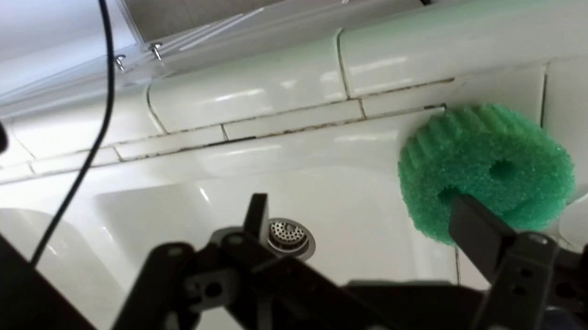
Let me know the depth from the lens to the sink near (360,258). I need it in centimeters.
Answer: about 58.8 cm
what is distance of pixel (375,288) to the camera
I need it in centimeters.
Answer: about 9.5 cm
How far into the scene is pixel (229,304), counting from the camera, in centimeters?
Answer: about 11.5 cm
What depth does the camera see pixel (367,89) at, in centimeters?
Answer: about 23.5 cm
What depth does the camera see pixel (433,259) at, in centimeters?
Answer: about 30.1 cm
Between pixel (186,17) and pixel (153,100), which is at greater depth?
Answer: pixel (186,17)
